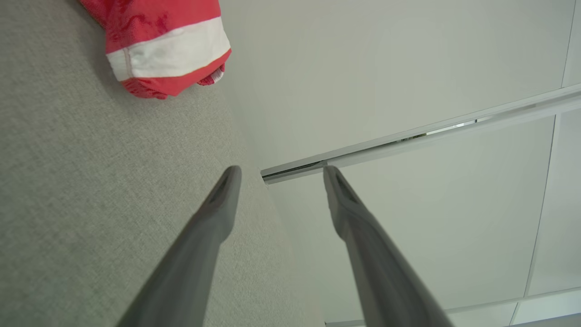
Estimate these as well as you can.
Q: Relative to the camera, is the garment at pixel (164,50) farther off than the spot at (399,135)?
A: No.
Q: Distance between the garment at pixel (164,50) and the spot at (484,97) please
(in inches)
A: 34.5 inches.
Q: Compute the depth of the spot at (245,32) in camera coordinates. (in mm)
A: 632 millimetres.
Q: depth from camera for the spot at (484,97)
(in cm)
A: 67.0 centimetres.
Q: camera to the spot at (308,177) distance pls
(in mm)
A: 864 millimetres.
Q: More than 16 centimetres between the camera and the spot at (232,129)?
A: Yes.
